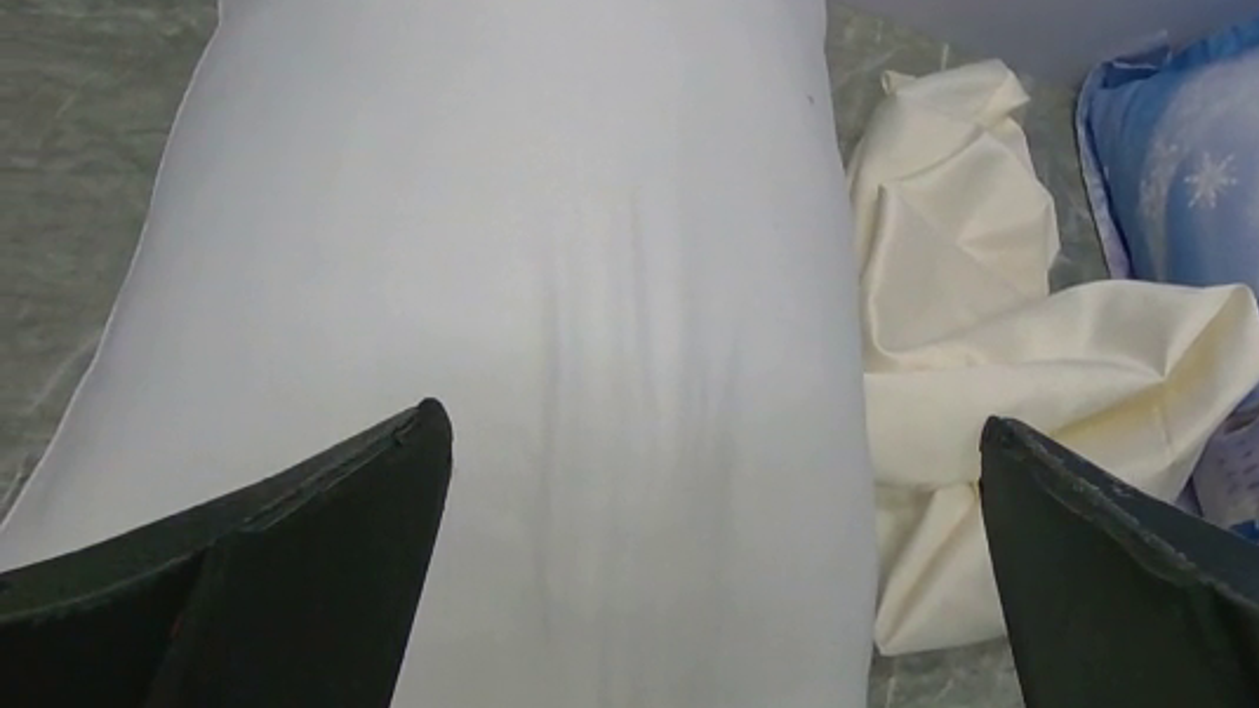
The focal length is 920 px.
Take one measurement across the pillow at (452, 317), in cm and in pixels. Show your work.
Physical size ~ 24.3 cm
Edges: (111, 317), (855, 317)
Apparent size = 855 - 111 = 744 px
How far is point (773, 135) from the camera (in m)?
0.35
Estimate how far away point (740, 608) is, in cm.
27.9
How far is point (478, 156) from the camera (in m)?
0.29
